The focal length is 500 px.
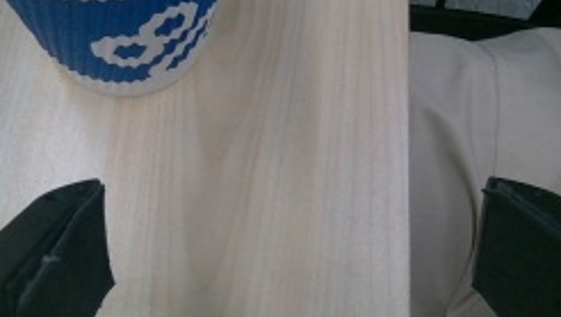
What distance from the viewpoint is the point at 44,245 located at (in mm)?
66

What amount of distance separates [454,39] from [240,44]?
193 millimetres

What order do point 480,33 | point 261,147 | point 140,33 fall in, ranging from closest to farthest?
point 140,33 < point 261,147 < point 480,33

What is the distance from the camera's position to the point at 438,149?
286 millimetres

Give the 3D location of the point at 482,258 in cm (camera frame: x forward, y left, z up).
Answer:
(9.3, -3.7, -1.9)

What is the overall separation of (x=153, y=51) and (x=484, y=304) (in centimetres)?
22.5

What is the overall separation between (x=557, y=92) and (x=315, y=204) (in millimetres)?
217

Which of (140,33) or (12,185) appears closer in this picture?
(140,33)

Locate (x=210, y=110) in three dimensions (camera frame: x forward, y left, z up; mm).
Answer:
(177, 25, 17)

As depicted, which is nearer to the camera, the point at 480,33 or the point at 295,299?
the point at 295,299

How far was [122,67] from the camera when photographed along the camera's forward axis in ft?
0.473

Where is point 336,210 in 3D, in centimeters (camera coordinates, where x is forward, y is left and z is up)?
(17.4, -1.9, -1.8)

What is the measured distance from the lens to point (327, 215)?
0.569 feet

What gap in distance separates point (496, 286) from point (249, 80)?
4.63 inches

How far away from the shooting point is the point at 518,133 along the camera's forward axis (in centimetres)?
29.6

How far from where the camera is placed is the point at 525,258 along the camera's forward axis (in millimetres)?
83

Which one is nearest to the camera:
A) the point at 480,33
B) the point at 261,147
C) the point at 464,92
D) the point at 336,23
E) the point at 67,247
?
the point at 67,247

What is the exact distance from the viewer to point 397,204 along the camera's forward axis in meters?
0.179

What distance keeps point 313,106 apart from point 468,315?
16.5 centimetres

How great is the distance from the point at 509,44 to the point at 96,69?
0.294 meters

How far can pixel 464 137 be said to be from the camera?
0.939ft

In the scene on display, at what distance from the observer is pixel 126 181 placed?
0.163 m

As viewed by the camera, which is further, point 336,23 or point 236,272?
point 336,23
